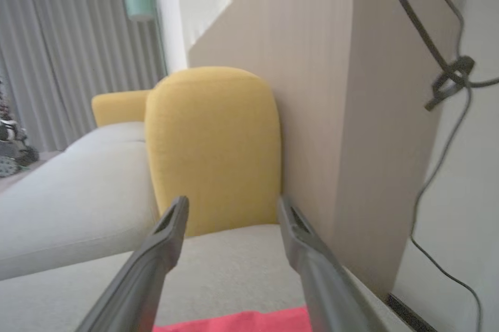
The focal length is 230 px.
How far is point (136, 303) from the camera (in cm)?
6.0
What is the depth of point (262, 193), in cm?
56.6
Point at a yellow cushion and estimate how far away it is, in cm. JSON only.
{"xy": [212, 118], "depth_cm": 46.3}
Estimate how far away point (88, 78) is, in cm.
301.9
